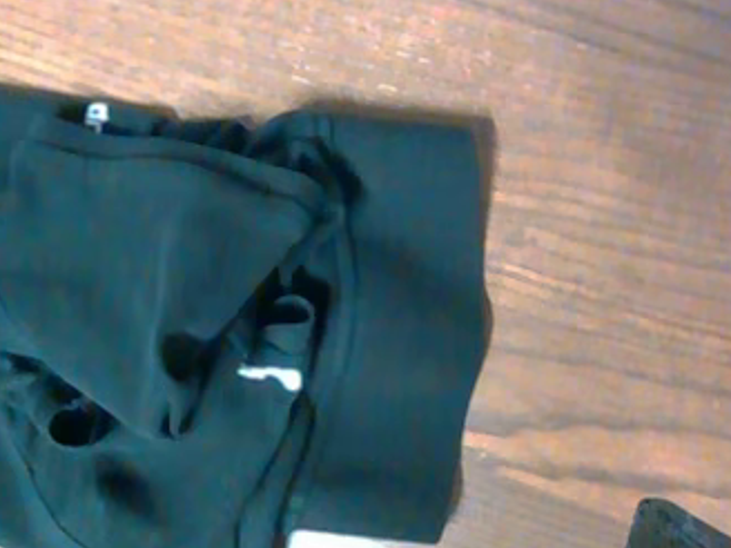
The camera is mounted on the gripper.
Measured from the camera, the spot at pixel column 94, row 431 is 12.1 inches away.
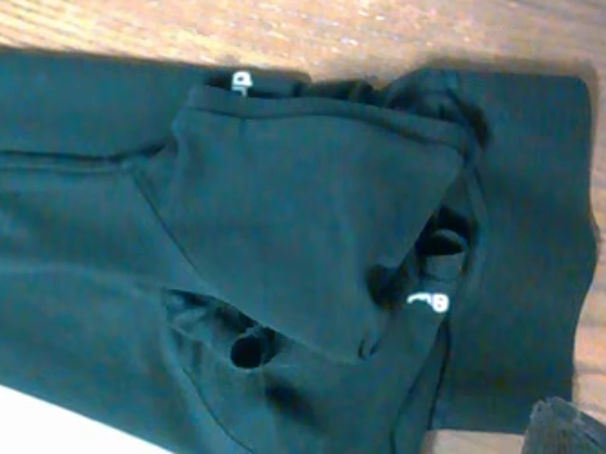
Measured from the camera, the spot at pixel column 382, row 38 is 12.8 inches away.
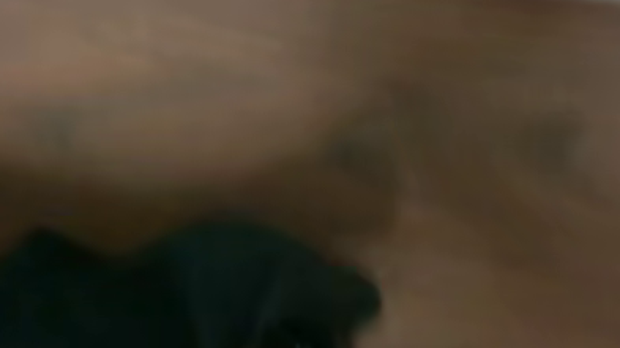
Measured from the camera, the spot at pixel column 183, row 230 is 8.7 inches away.
